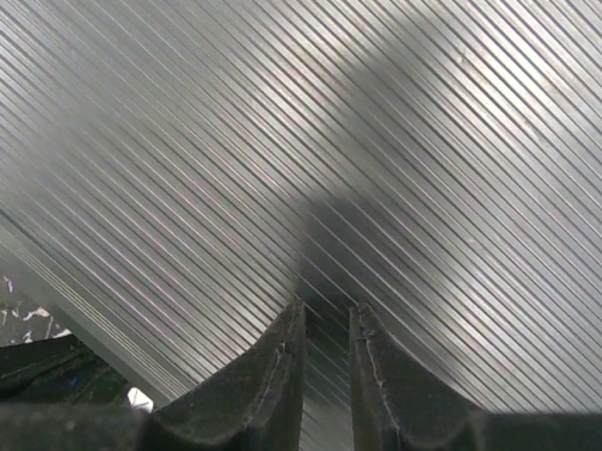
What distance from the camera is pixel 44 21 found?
14.3 cm

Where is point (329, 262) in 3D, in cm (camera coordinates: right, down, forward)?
(0.8, 1.0, 14.7)

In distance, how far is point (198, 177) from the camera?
0.147 metres

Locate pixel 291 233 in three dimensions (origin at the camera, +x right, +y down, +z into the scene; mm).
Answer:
(-2, 2, 146)

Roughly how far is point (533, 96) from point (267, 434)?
105mm

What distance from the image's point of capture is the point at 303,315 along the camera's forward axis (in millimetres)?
134

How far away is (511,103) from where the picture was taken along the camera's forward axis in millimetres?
131

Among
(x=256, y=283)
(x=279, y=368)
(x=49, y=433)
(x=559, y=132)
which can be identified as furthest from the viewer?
(x=256, y=283)

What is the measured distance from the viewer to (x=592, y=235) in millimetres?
135

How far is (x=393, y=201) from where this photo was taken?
0.461 ft

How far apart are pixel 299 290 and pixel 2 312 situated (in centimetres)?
19.9

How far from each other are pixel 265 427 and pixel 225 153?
0.089 metres

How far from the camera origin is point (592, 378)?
0.471ft

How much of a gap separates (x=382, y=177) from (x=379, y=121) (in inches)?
0.55

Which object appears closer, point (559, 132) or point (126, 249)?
point (559, 132)

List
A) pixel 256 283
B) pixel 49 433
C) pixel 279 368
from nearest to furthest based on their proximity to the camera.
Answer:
pixel 49 433, pixel 279 368, pixel 256 283

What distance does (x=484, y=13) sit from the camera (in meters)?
0.127

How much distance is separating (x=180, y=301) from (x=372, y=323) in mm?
59

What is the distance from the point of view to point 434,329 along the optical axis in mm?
147

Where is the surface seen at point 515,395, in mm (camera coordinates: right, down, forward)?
(59, 47, 147)

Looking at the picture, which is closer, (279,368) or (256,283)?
(279,368)

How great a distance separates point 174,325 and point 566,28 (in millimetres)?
126

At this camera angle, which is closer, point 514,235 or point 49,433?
point 49,433
